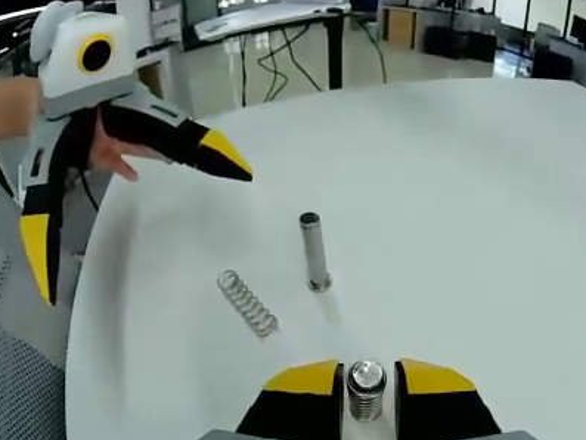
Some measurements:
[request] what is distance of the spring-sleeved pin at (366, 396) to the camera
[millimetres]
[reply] 105 mm
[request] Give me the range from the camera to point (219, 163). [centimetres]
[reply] 22.0 cm
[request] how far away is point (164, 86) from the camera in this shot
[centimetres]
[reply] 165.4 cm
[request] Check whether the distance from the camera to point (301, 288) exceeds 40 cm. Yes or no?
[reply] no
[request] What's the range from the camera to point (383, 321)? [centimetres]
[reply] 17.8 cm
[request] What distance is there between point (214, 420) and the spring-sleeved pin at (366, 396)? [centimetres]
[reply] 9.4 cm
